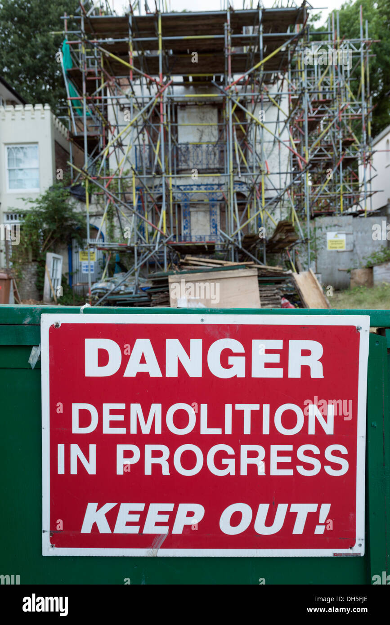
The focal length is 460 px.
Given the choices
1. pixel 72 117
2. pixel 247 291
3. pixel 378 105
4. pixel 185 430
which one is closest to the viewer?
pixel 185 430

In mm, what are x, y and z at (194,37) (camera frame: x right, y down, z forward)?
(-13, -7816, 12992)

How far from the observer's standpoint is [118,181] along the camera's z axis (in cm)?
1706

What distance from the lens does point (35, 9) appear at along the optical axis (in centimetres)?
3094

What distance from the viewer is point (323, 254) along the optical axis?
17531 mm

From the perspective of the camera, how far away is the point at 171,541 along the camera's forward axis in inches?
73.1

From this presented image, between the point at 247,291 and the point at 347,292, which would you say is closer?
the point at 247,291

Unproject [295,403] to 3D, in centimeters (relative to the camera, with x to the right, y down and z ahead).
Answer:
(40, 37, 184)

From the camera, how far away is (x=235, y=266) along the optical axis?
10.3 meters

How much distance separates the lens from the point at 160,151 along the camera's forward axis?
17.1 metres

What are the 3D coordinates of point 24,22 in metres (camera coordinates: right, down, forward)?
(-11.84, -20.18, 31.78)

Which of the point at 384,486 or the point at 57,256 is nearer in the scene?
the point at 384,486

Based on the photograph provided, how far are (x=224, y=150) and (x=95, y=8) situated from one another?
6.44 m

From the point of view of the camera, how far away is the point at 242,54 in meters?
14.5

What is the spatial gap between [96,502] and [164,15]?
46.4 feet

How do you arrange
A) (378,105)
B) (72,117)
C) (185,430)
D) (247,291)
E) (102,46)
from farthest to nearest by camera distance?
(378,105) > (72,117) > (102,46) > (247,291) > (185,430)

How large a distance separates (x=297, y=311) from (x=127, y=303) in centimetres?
1080

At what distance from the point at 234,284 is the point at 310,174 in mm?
14725

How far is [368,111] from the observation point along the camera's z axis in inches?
850

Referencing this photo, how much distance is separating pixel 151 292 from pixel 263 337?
9644 millimetres

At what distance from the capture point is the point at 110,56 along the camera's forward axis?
13438mm

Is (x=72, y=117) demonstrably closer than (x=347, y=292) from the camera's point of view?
No
